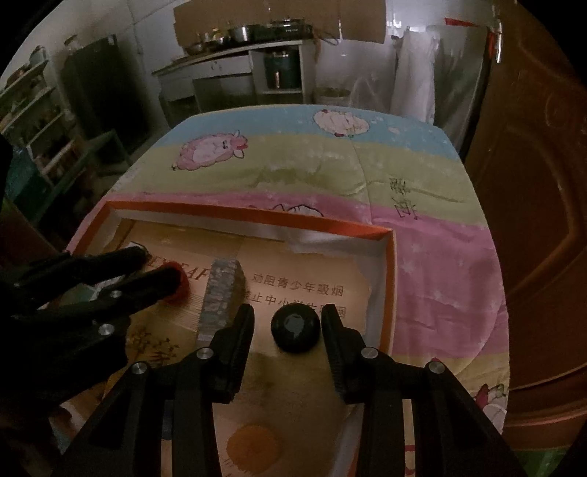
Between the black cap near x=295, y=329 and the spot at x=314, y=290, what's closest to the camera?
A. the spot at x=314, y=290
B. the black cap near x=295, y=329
B.
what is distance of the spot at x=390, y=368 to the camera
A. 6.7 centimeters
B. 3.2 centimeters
A.
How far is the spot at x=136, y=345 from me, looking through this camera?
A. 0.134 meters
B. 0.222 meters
A.
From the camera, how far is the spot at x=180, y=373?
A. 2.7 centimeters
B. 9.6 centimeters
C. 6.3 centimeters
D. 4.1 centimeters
C.
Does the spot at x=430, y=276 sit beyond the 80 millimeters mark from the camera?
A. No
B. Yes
B.
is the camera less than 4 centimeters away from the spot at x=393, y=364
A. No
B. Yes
A.
